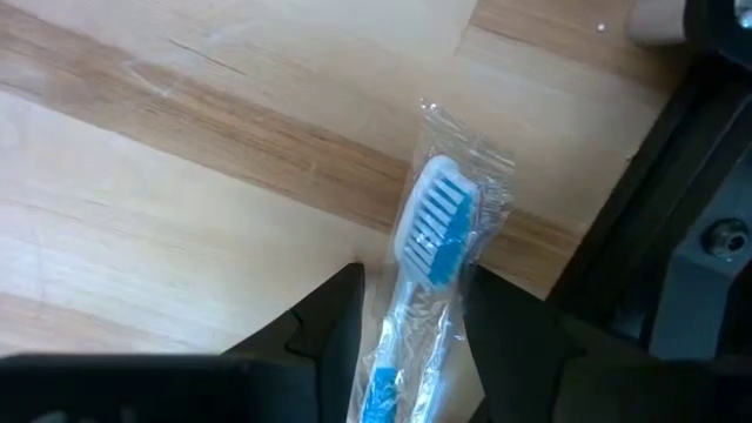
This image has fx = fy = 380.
Q1. Tell me whether the wrapped blue toothbrush at x=431, y=240 is above or below the gripper axis in the wrist view, and how far.
A1. 1.7 cm up in the tool frame.

Q2. side-to-side offset of the wrapped blue toothbrush at x=431, y=240 from fingertips
A2. My estimate is 0.3 cm to the right.

